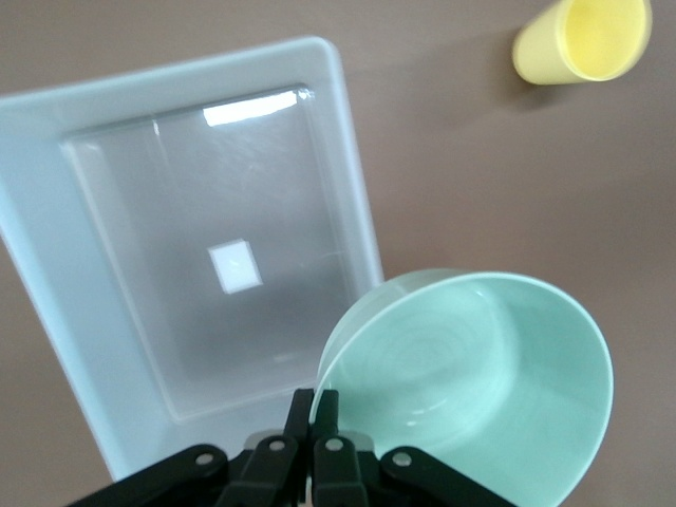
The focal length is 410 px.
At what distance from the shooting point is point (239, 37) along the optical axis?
353 millimetres

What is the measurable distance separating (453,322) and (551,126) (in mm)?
323

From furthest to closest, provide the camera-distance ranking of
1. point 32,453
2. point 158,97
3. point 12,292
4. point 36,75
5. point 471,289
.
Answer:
point 32,453 > point 12,292 > point 36,75 > point 158,97 > point 471,289

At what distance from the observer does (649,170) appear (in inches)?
17.51

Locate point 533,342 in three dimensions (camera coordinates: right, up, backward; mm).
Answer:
(89, -39, -189)

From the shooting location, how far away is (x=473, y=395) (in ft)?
0.67

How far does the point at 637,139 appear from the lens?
0.43 metres

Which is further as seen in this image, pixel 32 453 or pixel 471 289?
pixel 32 453

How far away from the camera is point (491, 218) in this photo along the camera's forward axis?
0.43 meters

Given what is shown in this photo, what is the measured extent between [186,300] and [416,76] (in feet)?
1.01

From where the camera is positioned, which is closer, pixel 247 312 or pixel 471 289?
pixel 471 289

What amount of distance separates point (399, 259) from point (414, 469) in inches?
12.85

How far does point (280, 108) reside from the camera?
36.9 centimetres

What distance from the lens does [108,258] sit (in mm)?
376

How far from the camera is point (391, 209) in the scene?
41.0 centimetres

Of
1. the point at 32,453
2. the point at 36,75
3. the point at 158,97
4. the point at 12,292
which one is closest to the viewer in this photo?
the point at 158,97

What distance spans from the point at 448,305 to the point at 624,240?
387 mm

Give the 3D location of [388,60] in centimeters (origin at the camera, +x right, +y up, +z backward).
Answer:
(4.3, 18.3, -37.7)

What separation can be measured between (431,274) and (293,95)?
272mm

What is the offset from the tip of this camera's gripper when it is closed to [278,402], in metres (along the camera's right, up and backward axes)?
(-0.056, -0.090, -0.264)

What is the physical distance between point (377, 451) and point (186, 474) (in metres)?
0.12

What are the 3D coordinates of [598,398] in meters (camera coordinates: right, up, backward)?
(0.104, -0.057, -0.164)

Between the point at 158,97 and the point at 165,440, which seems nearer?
the point at 158,97

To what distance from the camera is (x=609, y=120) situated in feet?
1.39

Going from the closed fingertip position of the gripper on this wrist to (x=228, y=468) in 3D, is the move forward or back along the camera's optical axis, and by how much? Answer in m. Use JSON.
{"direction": "back", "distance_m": 0.052}

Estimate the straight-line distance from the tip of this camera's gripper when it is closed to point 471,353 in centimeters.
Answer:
8.3

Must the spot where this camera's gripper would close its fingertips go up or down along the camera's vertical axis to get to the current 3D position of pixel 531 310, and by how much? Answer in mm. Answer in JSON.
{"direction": "up", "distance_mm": 40}
